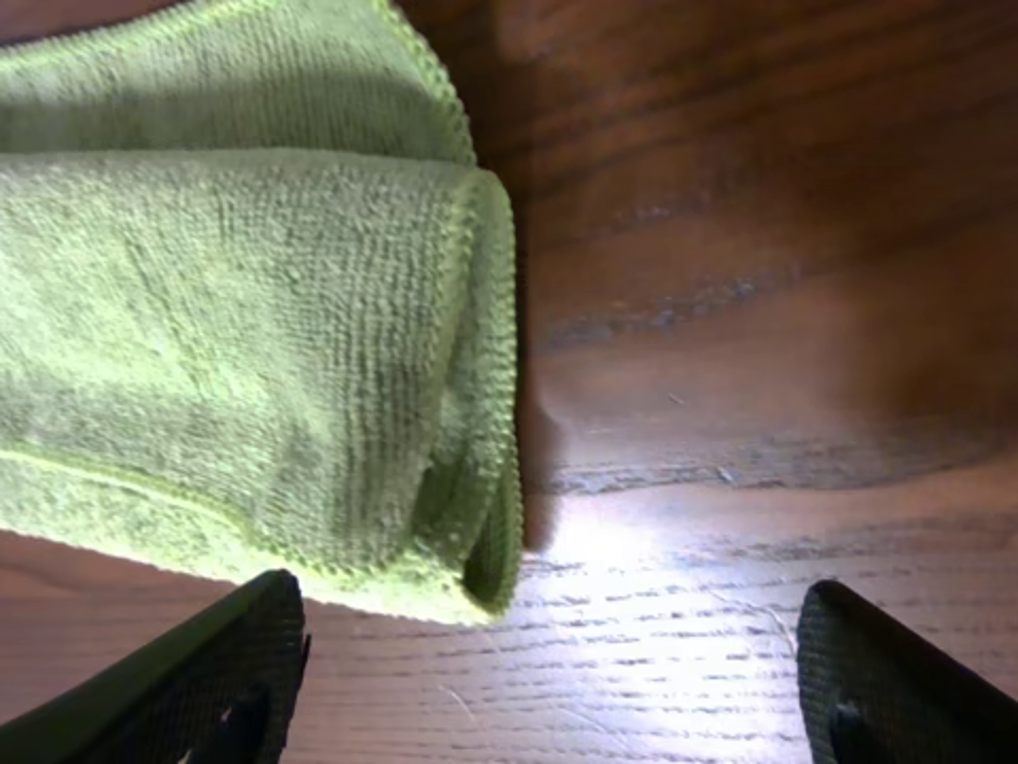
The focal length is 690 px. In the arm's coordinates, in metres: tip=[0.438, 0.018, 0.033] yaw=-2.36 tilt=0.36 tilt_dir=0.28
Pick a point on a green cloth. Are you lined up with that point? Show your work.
Green cloth: pixel (198, 251)
Going straight down, the gripper lands at: (617, 504)
Offset right in the picture ≈ -0.067 m
Offset up in the picture ≈ 0.049 m
Picture right, in the arm's axes = (cos(yaw), sin(yaw)) = (cos(-2.36), sin(-2.36)) = (-0.710, -0.704)
Picture up, in the arm's axes = (-sin(yaw), cos(yaw)) = (0.704, -0.710)
Move = offset right * picture right + offset up * picture up = -0.067 * (-0.710, -0.704) + 0.049 * (0.704, -0.710) = (0.082, 0.012) m
Target = tip + move = (0.438, 0.018) + (0.082, 0.012) = (0.520, 0.030) m
Distance to move = sqrt(0.082^2 + 0.012^2) = 0.083 m
Lined up (within 0.02 m)? 0.083 >= 0.02, so no
